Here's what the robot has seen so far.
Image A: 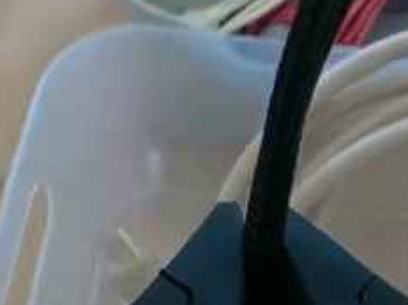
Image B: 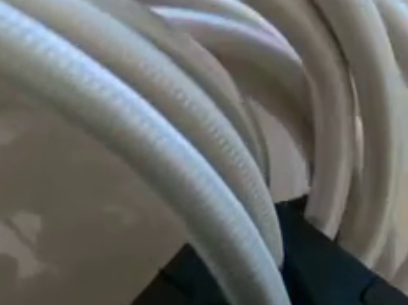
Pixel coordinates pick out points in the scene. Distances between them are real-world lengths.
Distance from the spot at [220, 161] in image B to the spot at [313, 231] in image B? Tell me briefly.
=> Just about 0.027 m.
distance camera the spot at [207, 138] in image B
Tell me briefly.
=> Looks like 0.070 m.
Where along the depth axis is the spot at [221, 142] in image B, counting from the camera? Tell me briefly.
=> About 0.071 m from the camera.
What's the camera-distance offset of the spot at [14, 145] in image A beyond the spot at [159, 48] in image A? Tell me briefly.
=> Looks like 0.050 m.
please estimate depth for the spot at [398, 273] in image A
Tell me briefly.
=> 0.212 m, roughly.
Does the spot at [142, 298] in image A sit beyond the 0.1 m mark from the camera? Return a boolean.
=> False
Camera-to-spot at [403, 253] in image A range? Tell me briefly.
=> Its depth is about 0.217 m.
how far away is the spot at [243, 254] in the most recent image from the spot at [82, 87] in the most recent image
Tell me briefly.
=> The distance is about 0.028 m.
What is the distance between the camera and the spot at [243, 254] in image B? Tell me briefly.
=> 0.069 m from the camera.
